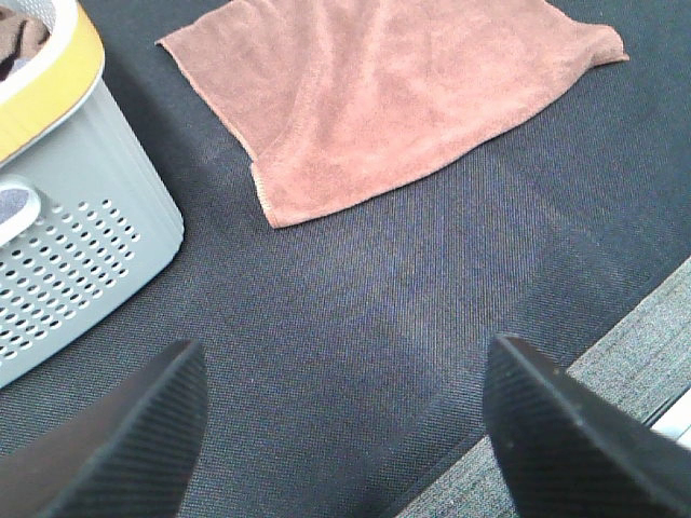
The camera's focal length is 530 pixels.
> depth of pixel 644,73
45.8 centimeters.
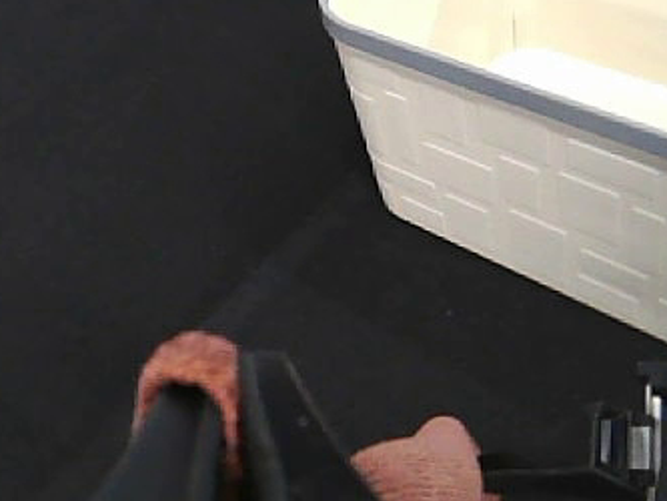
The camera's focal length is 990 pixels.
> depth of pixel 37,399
73.7 centimeters.
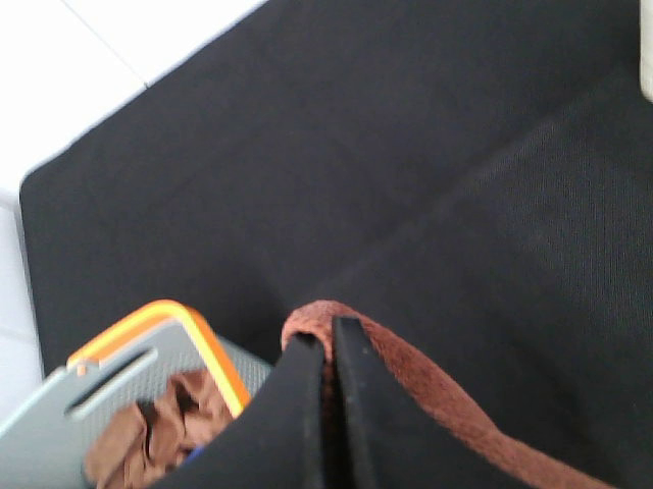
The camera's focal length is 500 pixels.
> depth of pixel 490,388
51.0 centimeters.
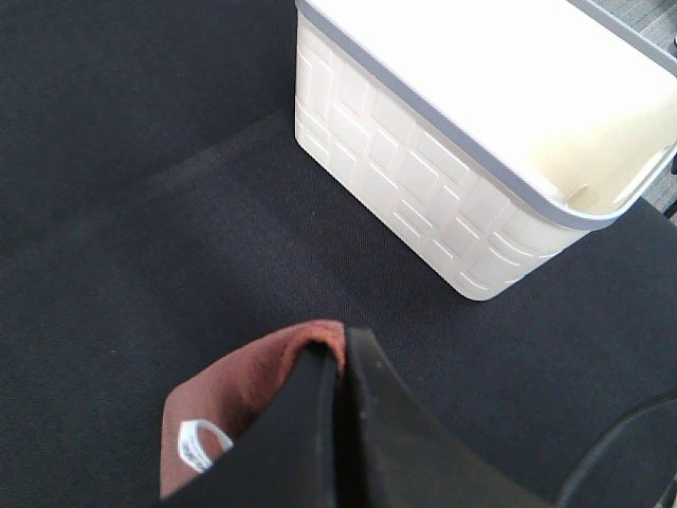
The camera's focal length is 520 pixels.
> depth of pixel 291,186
61.9 centimeters.
